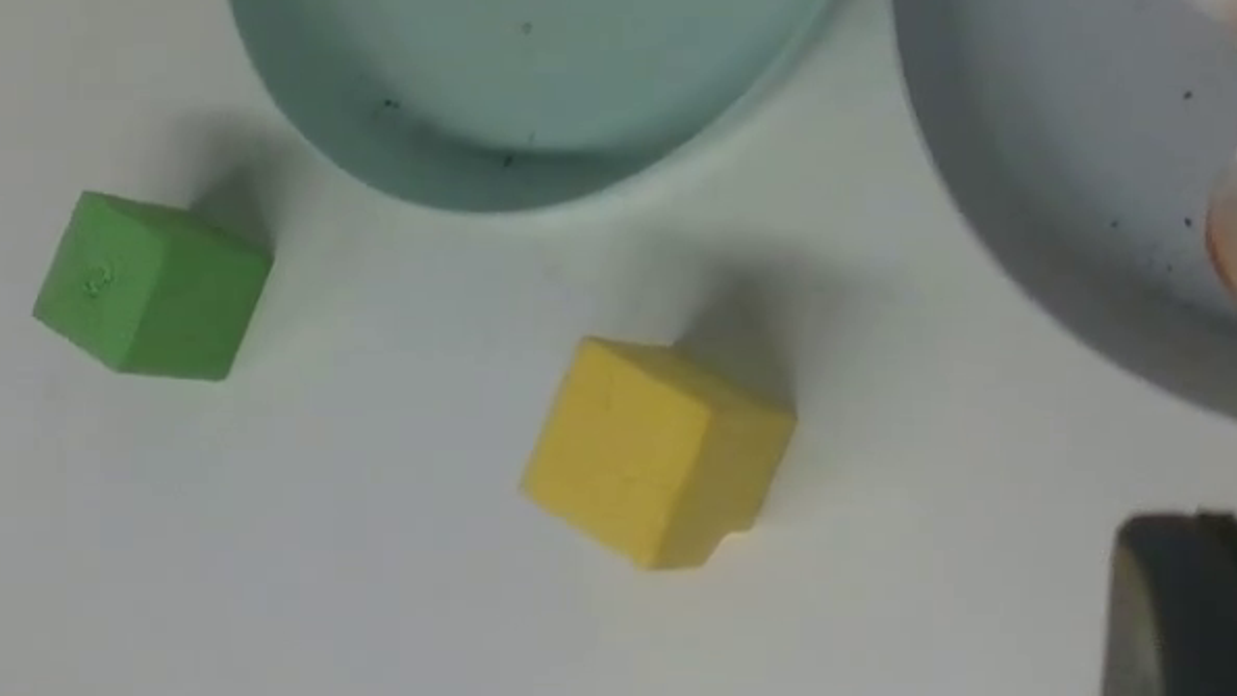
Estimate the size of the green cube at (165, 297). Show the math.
Actual size ≈ 4.9 cm
Endpoints: (56, 253), (245, 330)
Apparent size = sqrt((245 - 56)^2 + (330 - 253)^2) = 204 px
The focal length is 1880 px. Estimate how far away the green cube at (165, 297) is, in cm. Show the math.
Distance = focal length * actual size / apparent size = 1880 * 4.9 / 204 = 45.2 cm
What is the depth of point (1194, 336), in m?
0.34
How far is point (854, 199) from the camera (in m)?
0.39
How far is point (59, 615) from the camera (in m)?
0.49
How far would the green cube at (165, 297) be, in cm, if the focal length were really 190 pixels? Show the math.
Distance = focal length * actual size / apparent size = 190 * 4.9 / 204 = 4.6 cm
